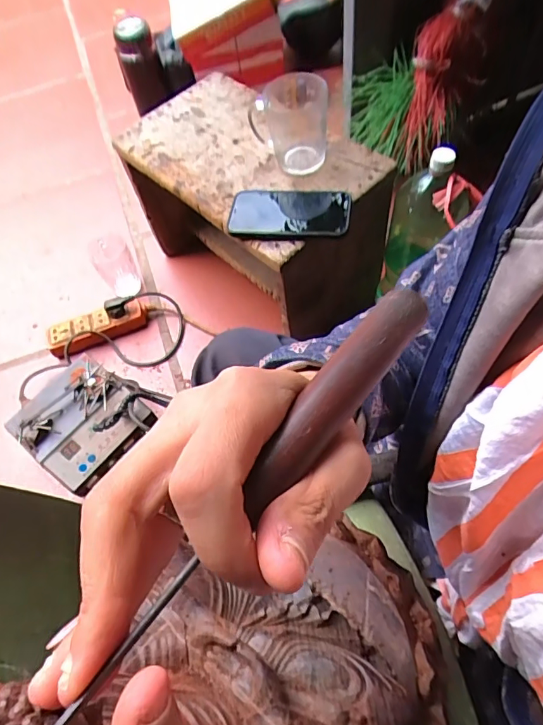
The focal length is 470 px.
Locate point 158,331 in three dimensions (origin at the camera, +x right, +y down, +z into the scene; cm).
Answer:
(-21.9, -6.1, 90.8)

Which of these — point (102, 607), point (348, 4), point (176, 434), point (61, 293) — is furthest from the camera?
point (61, 293)

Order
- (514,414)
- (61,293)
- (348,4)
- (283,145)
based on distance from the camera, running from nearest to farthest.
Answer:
(514,414) → (283,145) → (348,4) → (61,293)

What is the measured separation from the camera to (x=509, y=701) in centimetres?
32.7

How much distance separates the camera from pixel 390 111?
812mm

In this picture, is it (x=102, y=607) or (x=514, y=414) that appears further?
(x=514, y=414)

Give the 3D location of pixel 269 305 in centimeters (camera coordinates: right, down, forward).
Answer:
(-0.3, -10.7, 88.8)

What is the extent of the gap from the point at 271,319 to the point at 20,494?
616 millimetres

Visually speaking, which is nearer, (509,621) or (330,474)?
(330,474)

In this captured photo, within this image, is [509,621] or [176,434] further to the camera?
[509,621]

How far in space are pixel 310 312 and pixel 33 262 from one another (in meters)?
0.604

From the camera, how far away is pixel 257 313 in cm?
93.3

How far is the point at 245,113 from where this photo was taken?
719 millimetres

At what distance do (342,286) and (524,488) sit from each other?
55.1 cm

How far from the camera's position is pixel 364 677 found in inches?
10.32

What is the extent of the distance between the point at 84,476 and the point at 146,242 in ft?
1.652

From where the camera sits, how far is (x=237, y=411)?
5.50 inches

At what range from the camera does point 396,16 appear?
78.7 centimetres

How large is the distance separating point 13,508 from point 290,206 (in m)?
0.520

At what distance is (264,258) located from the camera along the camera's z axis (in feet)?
2.016

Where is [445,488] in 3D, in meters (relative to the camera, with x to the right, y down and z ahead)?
(0.115, 0.083, 0.309)

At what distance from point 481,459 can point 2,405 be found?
827 millimetres

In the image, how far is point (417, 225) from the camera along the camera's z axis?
70.8 cm
